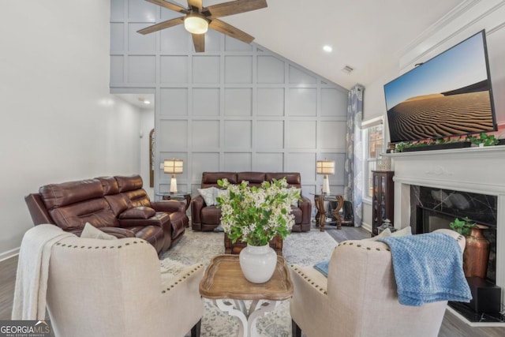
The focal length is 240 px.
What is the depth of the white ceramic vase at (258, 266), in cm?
130.8
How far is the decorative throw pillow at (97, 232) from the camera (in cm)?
134.8
